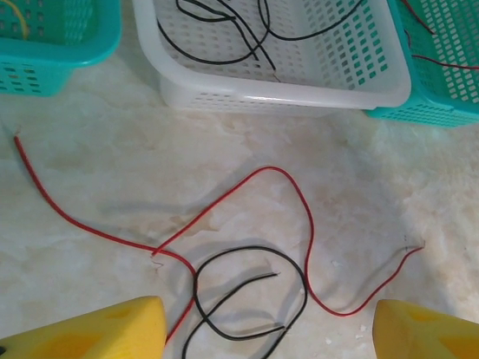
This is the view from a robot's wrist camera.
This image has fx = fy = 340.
To slide the teal basket at (73, 16) to the horizontal centre of the photo, which way should it move, left or right?
Right
Sliding the white basket at (352, 67) straight sideways out of the frame, which way is the shorter trip, right or left?
Right
With pixel columns counted from the left edge, is the teal basket at (73, 16)'s column minus the centre column negative or positive?
Negative
